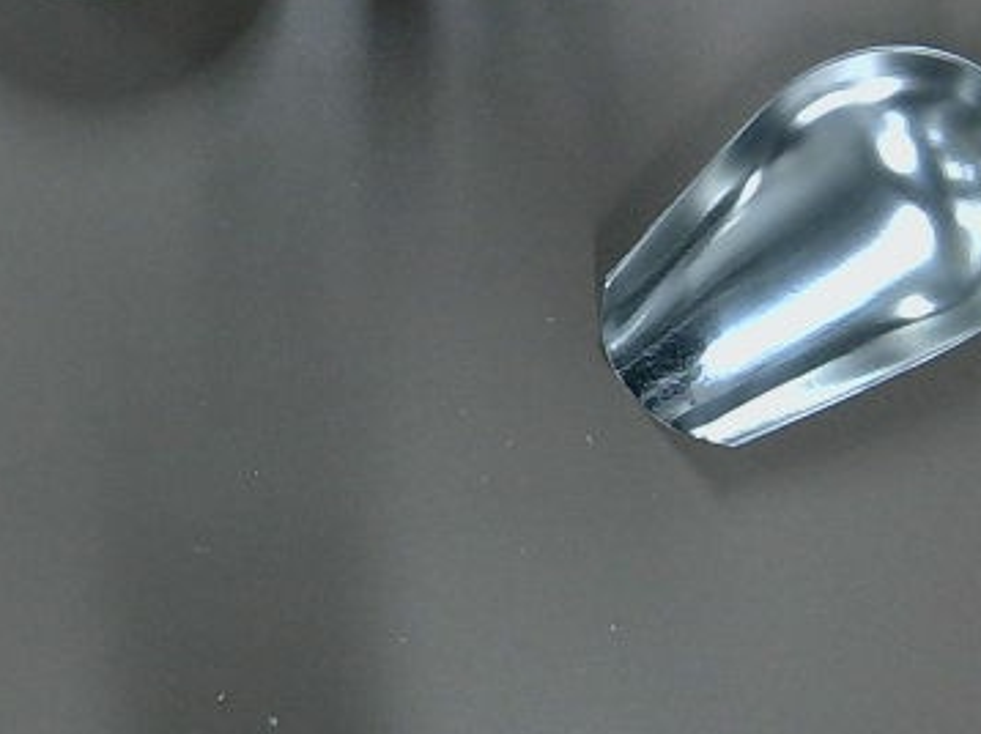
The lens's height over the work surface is 43.8 cm.
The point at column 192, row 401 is 0.0 cm above the work surface.
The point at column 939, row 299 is 2.9 cm above the work surface.
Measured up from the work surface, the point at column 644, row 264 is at 2.0 cm.
